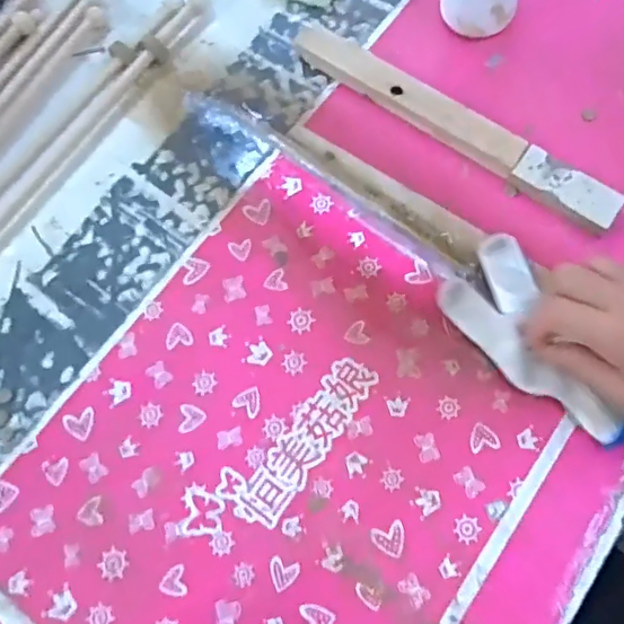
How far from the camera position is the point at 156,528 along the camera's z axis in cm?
42.9

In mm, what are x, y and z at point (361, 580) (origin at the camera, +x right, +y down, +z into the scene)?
(31, 168, 405)

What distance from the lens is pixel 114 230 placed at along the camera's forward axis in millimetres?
505

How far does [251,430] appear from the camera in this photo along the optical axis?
0.444 metres

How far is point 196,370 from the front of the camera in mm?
462

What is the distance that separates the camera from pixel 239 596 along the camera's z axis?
1.345ft

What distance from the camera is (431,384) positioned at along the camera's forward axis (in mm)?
439

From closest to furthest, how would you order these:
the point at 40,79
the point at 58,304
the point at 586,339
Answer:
the point at 586,339 → the point at 58,304 → the point at 40,79

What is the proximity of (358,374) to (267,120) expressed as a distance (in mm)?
225

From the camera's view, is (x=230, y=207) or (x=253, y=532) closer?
(x=253, y=532)

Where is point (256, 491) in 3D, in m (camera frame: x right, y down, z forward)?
(-0.036, 0.118, 0.430)

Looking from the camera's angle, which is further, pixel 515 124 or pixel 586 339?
pixel 515 124

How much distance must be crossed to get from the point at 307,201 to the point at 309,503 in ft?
0.733

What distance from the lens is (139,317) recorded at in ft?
1.574

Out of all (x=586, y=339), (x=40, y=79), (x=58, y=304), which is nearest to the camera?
(x=586, y=339)

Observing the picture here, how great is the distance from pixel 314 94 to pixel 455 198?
0.486 feet

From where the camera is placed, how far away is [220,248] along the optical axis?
48.9cm

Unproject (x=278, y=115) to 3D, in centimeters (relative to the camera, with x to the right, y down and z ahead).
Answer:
(-2.8, -16.2, 52.4)

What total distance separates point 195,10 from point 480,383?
0.398 meters

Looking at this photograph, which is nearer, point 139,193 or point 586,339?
point 586,339

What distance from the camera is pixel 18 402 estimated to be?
467 mm

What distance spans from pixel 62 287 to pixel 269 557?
0.250m

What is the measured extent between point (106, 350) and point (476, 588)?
29.9 cm
